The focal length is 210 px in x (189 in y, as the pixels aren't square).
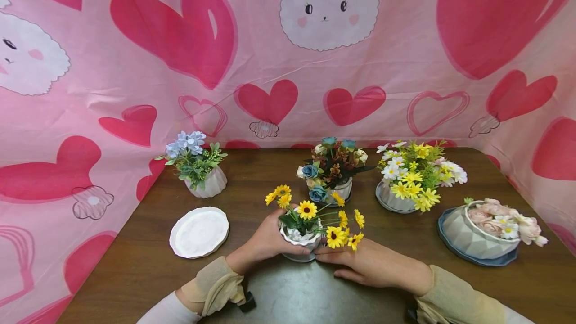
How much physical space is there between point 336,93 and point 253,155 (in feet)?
1.130

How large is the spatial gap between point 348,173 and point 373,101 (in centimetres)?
22.7

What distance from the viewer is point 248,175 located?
63.8cm

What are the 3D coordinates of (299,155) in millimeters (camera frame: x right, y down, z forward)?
(35, -20, 689)

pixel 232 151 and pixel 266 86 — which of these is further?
pixel 232 151

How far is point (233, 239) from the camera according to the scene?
49.8 cm

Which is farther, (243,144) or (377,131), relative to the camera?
(243,144)

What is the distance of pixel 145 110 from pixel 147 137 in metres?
0.089

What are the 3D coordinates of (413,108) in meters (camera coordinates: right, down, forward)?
(0.324, -0.152, 0.541)

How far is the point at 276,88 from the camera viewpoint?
0.502 meters

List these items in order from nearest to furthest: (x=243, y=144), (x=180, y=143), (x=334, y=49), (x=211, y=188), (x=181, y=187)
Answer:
(x=334, y=49) → (x=180, y=143) → (x=211, y=188) → (x=181, y=187) → (x=243, y=144)

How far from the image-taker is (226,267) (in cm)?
36.2

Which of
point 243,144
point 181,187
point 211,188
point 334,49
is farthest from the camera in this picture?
point 243,144

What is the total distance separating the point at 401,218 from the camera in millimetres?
498

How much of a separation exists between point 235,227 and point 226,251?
61 mm

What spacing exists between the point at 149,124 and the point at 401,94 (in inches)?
26.58

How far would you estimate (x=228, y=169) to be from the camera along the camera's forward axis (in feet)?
2.176

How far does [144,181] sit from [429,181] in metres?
0.713

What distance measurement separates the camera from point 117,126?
516 mm

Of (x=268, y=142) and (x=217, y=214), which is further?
(x=268, y=142)

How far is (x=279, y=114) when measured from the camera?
570mm

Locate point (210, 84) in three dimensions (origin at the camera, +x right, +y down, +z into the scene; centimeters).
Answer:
(-19.1, -20.7, 50.6)

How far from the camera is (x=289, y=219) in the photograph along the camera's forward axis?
1.405 ft
